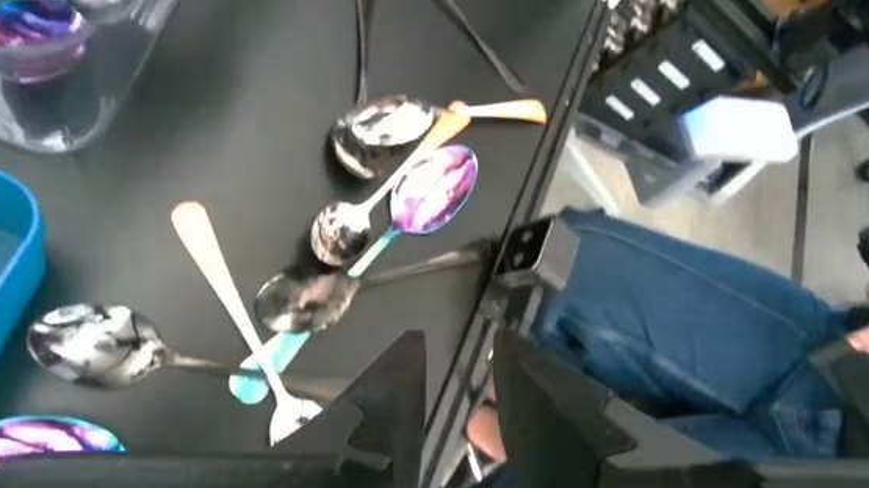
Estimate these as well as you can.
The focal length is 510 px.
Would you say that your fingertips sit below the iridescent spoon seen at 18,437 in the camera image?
No
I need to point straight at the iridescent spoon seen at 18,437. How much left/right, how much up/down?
175 millimetres left, then 86 millimetres down
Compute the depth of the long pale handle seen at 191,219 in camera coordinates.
Approx. 283 millimetres
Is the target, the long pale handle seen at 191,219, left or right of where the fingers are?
Left
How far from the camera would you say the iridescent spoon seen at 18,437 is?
Approx. 210 millimetres
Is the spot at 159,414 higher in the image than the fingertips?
No
